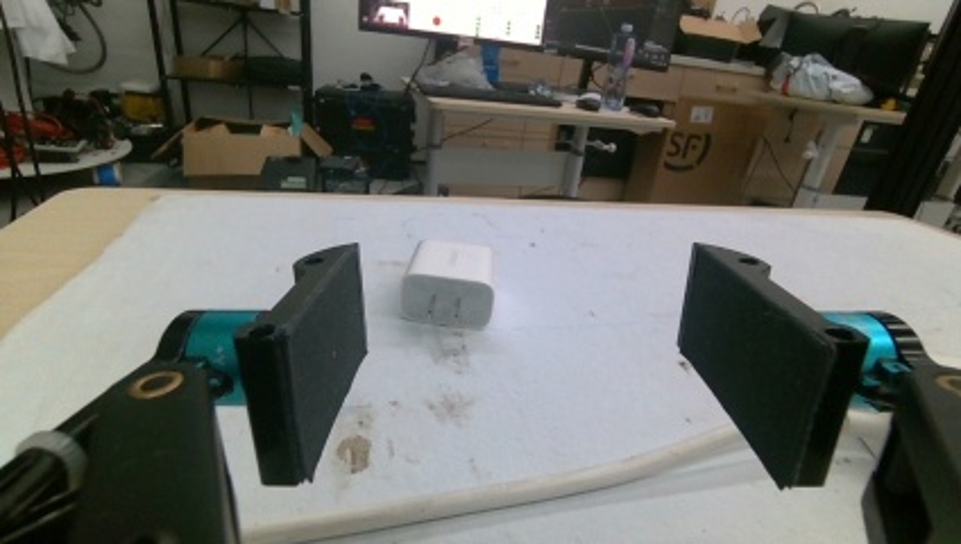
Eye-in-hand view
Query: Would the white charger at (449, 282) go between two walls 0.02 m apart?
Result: no
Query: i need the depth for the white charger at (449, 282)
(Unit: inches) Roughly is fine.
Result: Around 10 in.
